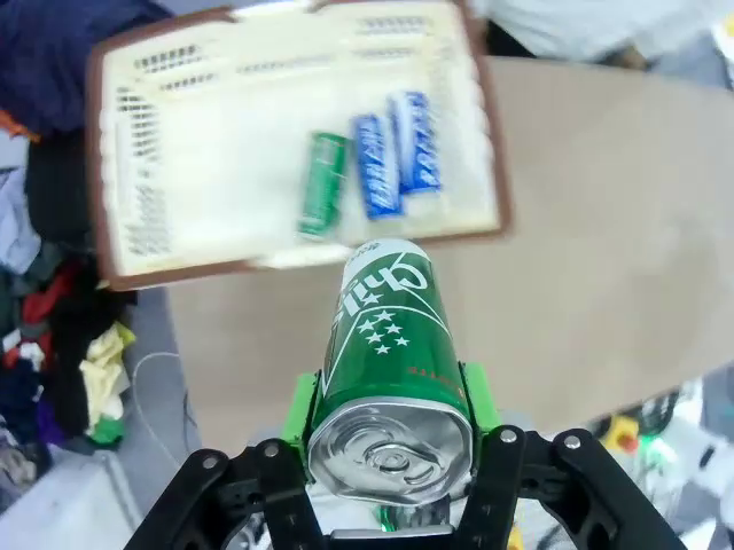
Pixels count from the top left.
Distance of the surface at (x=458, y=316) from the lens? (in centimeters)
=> 58.3 centimeters
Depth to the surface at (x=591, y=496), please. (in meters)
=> 0.084 meters
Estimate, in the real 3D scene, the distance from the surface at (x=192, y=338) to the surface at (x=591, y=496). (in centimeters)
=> 55.5 centimeters
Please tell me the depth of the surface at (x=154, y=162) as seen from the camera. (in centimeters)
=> 45.8 centimeters
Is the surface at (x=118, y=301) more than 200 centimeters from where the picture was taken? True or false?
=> False
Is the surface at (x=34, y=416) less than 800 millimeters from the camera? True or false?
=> False
